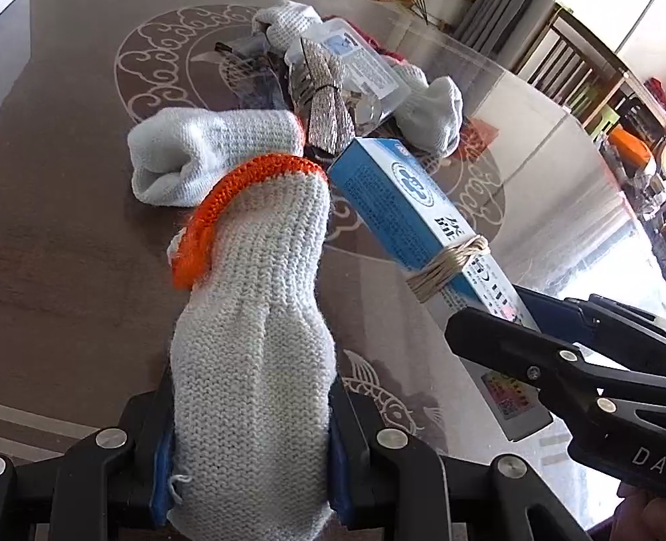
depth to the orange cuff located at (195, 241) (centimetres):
11.8
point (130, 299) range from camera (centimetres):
16.6
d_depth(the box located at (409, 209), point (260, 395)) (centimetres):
8.0
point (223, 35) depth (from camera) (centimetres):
31.8
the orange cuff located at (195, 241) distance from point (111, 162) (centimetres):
12.5
